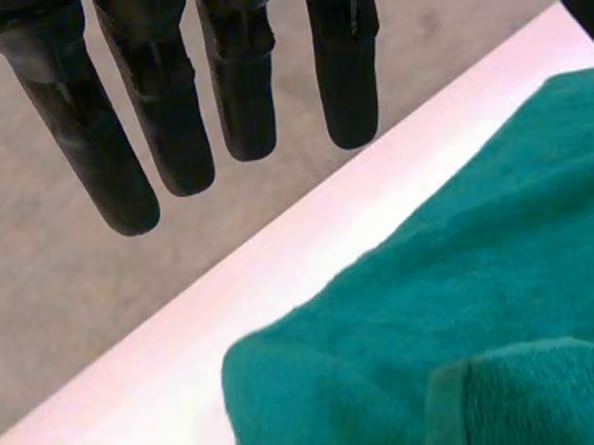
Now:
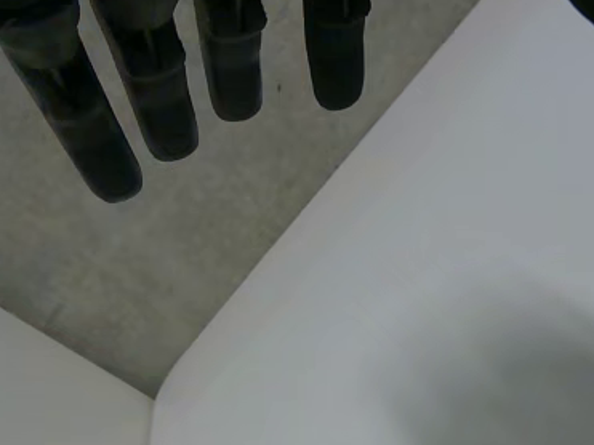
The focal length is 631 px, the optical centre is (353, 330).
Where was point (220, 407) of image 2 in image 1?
out of view
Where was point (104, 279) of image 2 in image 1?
out of view
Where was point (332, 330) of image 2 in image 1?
out of view
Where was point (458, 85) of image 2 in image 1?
[289, 256]
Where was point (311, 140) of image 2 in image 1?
[155, 266]
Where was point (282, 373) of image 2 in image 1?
out of view
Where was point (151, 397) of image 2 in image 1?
out of view
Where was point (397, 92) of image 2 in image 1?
[243, 239]
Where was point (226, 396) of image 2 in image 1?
out of view
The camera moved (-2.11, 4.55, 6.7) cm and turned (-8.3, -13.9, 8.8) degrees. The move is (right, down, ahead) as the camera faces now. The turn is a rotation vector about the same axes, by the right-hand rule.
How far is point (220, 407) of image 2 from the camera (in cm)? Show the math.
Match in image 1: out of view, so can't triangulate
Depth: about 51.8 cm
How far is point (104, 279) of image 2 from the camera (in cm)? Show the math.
Match in image 1: out of view, so can't triangulate
Depth: about 67.1 cm
